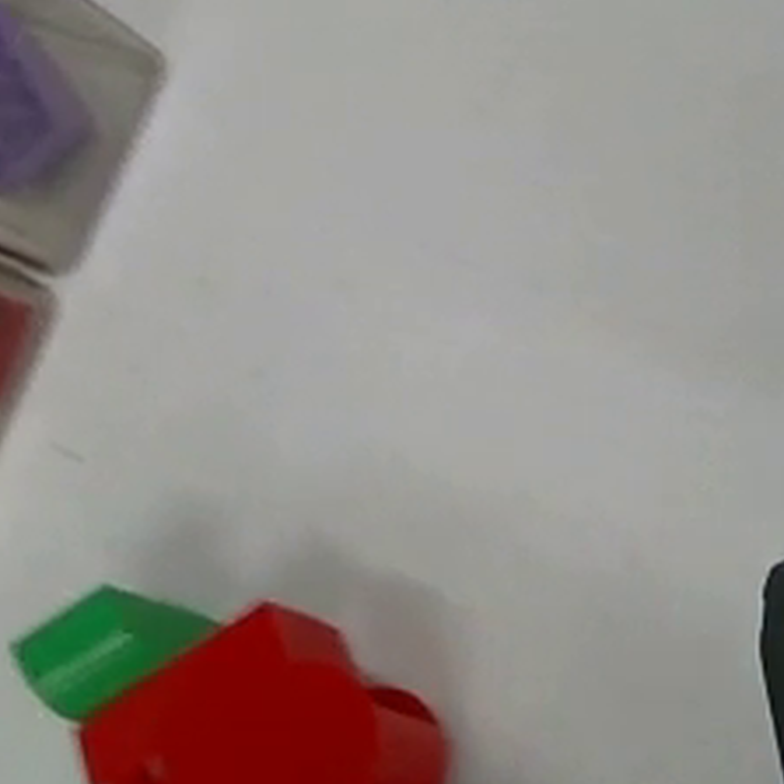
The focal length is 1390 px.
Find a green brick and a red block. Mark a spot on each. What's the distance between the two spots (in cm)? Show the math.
Green brick: at (103, 638), depth: about 33.1 cm
Red block: at (257, 743), depth: about 31.3 cm
Gap in the image plane: about 4.4 cm
Depth gap = 33.1 - 31.3 = 1.8 cm
Straight-line distance = sqrt(gap in the image plane^2 + depth gap^2) = sqrt(4.4^2 + 1.8^2) = 4.8 cm
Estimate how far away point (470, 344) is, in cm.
35.2
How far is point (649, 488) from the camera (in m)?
0.324
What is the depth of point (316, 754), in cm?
30.4
